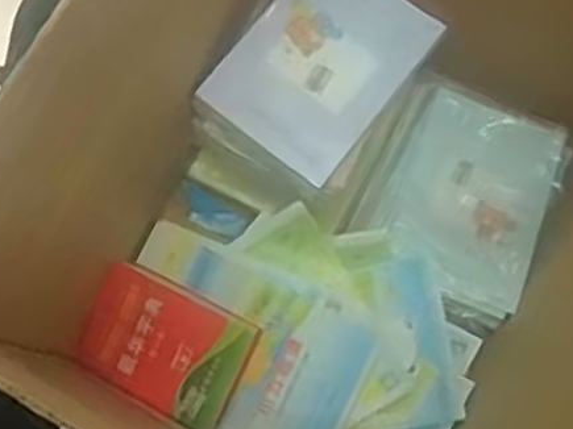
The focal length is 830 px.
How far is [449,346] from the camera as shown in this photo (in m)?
0.721

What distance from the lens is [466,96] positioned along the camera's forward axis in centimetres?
77.1

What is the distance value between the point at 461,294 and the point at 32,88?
0.471m

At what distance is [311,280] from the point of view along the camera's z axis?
714 millimetres

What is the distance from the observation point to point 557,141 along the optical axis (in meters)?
0.754

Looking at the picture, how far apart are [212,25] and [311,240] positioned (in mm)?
208

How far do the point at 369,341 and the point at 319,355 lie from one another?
0.147 ft

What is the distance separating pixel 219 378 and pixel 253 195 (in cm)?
16.8

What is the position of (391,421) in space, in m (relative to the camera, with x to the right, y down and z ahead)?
(0.091, 0.179, 0.714)

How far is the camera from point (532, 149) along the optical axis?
0.753 metres

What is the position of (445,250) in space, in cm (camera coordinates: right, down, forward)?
(14.0, 3.2, 73.3)

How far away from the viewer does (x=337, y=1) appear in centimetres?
69.1

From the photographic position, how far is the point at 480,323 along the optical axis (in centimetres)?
73.5

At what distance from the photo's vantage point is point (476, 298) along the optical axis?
28.62 inches

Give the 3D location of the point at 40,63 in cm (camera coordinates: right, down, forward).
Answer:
(-10.6, -6.5, 35.2)

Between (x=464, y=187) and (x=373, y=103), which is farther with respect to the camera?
(x=464, y=187)

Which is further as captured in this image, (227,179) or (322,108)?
(227,179)

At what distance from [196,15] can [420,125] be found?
27.9cm

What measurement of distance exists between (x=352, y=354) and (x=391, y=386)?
0.142 feet

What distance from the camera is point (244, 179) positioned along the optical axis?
0.743 m

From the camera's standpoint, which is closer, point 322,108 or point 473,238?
point 322,108
